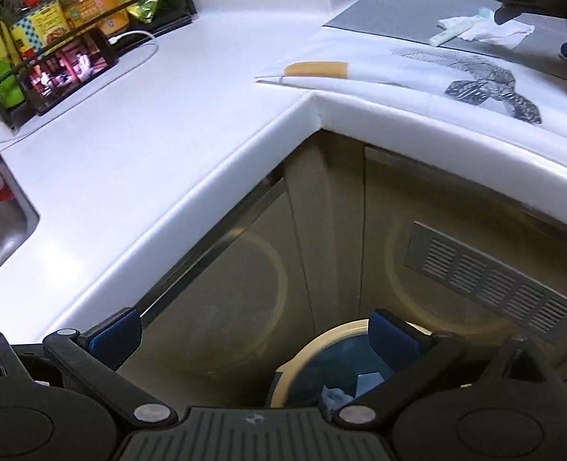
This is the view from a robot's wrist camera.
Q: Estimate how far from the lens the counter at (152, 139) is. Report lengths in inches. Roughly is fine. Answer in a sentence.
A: From where the picture was taken, the counter at (152, 139) is about 12 in away.
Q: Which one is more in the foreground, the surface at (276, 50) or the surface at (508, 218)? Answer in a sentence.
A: The surface at (276, 50) and the surface at (508, 218) differ in depth, and the closer of them is the surface at (508, 218).
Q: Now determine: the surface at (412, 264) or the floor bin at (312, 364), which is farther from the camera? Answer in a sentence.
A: Of the surface at (412, 264) and the floor bin at (312, 364), the more remote from the camera is the floor bin at (312, 364).
